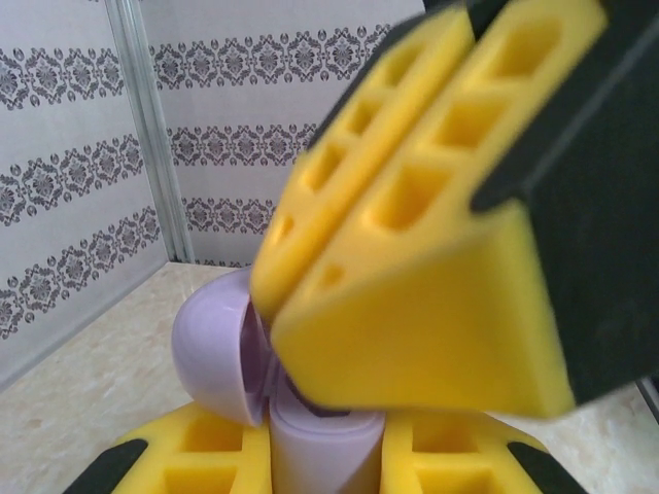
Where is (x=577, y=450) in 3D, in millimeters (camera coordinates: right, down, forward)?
(230, 181, 362)

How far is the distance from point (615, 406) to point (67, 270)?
715 millimetres

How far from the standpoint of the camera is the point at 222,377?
61mm

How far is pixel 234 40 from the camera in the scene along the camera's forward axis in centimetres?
63.1

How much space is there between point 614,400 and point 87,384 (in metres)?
0.585

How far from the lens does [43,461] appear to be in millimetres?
388

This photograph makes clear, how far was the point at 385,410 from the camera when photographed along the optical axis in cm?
6.9

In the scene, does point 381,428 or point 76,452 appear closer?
point 381,428

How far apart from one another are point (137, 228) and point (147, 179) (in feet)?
0.313

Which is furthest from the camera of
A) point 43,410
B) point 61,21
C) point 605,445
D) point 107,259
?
point 107,259

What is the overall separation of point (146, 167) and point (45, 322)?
31.8cm

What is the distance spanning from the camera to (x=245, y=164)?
72.0cm

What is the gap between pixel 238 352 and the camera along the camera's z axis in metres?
0.061

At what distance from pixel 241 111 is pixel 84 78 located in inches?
9.30

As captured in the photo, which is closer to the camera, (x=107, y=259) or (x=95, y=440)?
(x=95, y=440)

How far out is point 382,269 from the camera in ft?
0.156

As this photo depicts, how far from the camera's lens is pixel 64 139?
1.905 ft

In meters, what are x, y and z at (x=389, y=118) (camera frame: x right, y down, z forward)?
(0.011, -0.022, 0.067)

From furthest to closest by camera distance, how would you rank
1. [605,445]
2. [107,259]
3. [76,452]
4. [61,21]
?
[107,259] → [61,21] → [76,452] → [605,445]

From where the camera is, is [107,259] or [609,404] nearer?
[609,404]

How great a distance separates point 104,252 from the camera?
0.665 meters

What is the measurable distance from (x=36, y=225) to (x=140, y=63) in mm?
318

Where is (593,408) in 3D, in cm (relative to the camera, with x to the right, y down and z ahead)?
(27.3, 15.9, 40.3)
